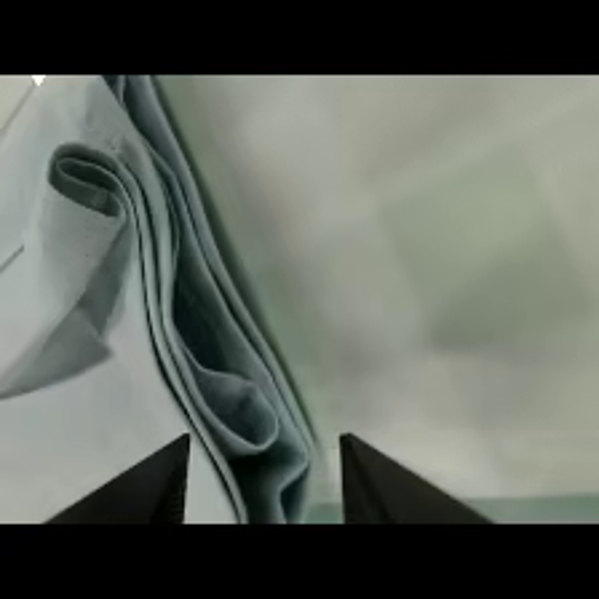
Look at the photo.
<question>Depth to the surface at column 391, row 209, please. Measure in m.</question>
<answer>0.167 m</answer>
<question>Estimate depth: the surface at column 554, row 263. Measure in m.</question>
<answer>0.144 m</answer>
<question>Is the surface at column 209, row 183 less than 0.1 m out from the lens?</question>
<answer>no</answer>
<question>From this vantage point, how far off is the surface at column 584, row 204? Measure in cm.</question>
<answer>13.6 cm</answer>
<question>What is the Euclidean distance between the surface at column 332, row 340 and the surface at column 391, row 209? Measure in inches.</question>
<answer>1.9 in</answer>
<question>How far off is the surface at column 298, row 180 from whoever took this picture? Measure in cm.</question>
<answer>18.4 cm</answer>
